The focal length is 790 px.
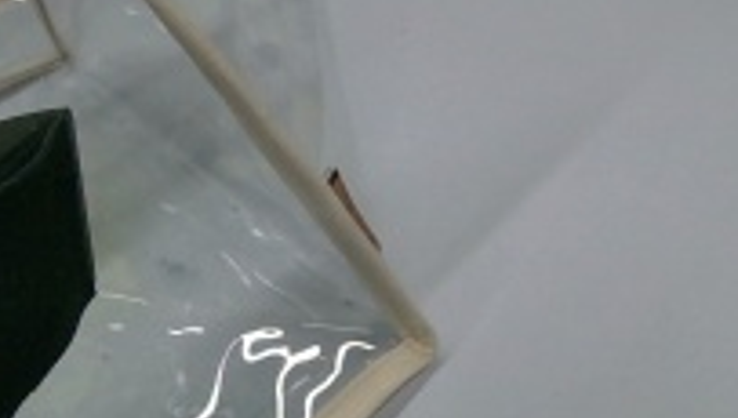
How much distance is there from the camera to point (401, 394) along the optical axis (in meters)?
0.235

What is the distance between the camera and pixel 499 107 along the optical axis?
320mm

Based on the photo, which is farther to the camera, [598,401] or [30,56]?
[30,56]

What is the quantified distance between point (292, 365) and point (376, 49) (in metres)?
0.166

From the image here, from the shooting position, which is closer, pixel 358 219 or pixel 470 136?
pixel 358 219

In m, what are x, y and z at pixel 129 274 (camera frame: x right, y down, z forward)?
(-0.081, 0.022, 0.278)

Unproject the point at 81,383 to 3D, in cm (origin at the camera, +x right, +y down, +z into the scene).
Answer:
(-8.6, 5.2, 25.0)

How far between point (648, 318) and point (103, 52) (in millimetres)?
271

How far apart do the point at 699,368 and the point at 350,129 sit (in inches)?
6.25

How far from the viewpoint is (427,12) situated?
0.373 metres

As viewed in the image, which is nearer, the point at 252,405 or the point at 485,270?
the point at 252,405

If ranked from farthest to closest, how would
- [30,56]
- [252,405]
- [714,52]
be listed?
[30,56] → [714,52] → [252,405]

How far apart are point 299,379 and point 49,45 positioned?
0.233 metres

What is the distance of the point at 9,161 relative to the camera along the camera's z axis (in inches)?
3.07

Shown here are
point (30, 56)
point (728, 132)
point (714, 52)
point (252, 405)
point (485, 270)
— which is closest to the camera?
point (252, 405)

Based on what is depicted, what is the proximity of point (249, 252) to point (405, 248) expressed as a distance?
54mm

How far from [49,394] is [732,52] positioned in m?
0.293

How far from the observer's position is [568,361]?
236mm

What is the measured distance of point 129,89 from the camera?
35.3 centimetres

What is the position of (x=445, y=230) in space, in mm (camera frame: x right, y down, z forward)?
(27, 7, 277)

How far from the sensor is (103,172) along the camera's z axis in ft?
1.036

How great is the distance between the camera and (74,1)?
16.16 inches

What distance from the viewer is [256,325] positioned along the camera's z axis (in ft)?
0.847
